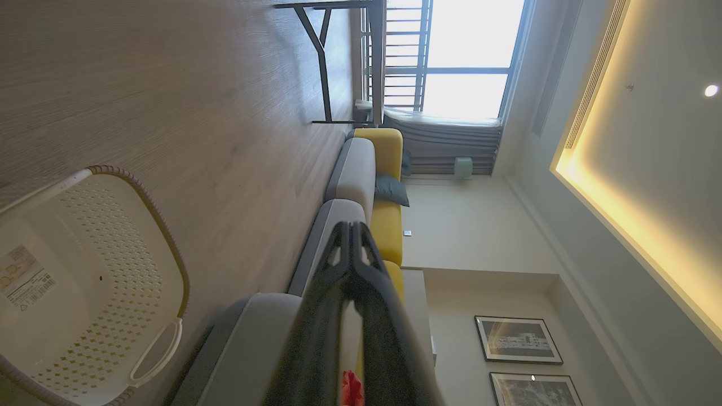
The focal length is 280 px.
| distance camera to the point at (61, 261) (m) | 0.41 |
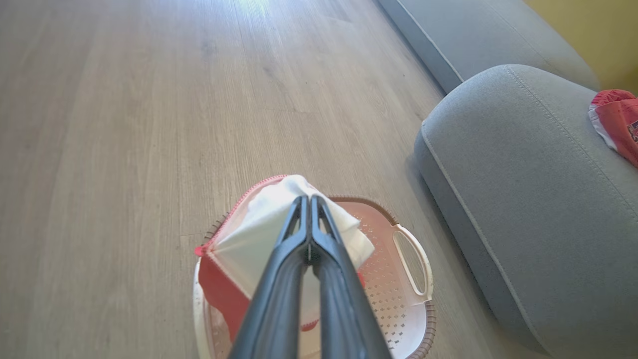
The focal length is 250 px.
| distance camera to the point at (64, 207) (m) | 0.38 |
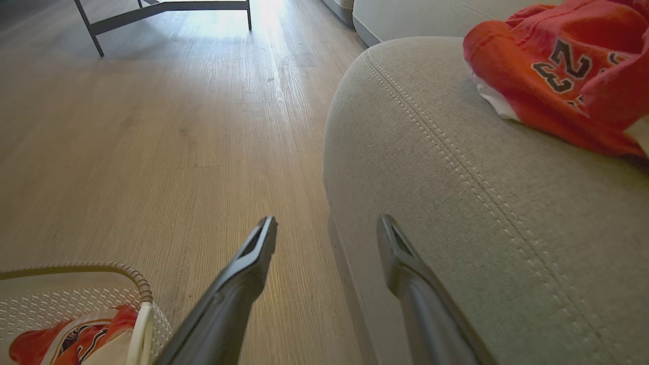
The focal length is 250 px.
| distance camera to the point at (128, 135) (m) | 0.67 |
